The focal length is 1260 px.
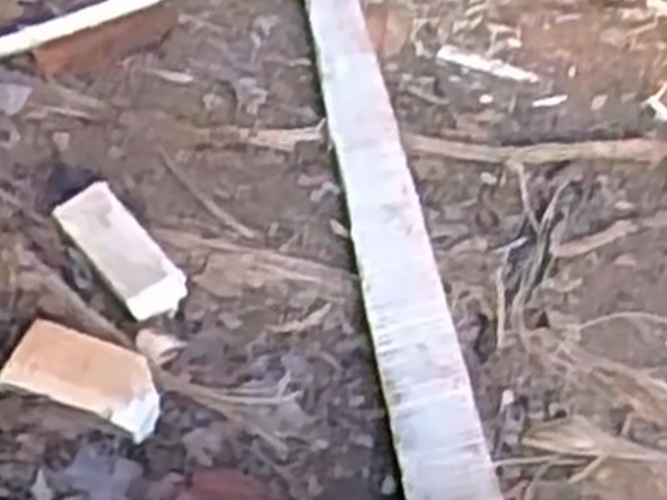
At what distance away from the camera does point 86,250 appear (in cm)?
79.2

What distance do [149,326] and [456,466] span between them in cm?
21.9

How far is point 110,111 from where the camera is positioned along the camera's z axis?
947mm

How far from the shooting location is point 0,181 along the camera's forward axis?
33.36 inches

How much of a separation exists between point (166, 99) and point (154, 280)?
236 mm

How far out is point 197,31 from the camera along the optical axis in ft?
3.677

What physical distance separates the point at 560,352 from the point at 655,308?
0.333ft

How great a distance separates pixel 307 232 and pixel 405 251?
0.074m

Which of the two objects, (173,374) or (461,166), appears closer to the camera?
(173,374)

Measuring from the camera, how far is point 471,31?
3.899ft

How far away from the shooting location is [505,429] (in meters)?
0.770

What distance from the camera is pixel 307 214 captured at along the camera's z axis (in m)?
0.895

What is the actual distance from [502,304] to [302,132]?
0.230m

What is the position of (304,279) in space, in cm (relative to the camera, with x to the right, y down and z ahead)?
(-1.9, 1.9, 85.0)

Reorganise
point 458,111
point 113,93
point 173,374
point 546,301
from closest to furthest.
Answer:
point 173,374 < point 546,301 < point 113,93 < point 458,111

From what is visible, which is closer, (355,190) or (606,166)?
(355,190)

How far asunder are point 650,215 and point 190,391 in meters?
0.416

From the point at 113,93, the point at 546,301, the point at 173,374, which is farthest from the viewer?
the point at 113,93

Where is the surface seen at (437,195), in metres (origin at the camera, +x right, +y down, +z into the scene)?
(0.078, -0.041, 0.943)

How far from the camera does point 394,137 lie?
3.108ft

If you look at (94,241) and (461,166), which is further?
(461,166)

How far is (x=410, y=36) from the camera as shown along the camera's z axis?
3.821 feet

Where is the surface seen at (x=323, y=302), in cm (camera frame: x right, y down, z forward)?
(-0.7, 3.5, 83.7)
